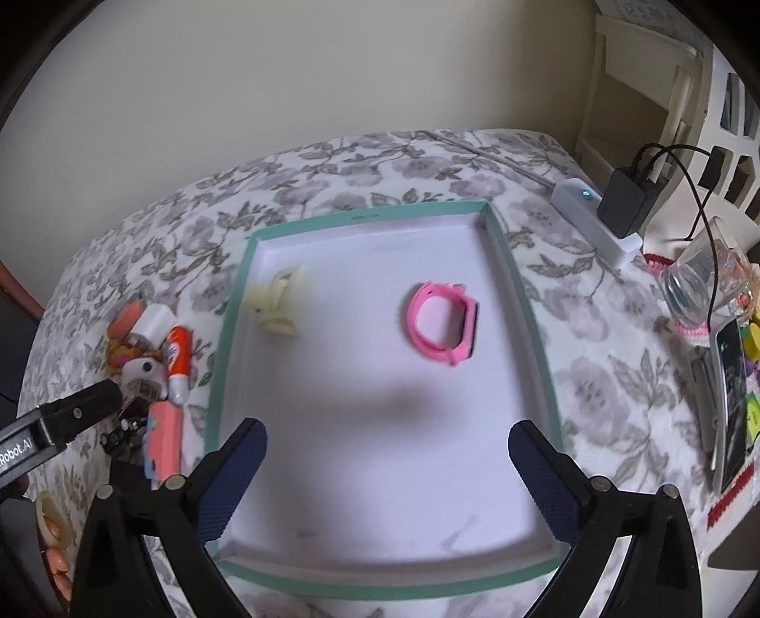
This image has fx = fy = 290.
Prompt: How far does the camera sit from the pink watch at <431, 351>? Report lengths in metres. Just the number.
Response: 0.191

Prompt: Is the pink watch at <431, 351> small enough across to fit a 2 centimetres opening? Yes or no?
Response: No

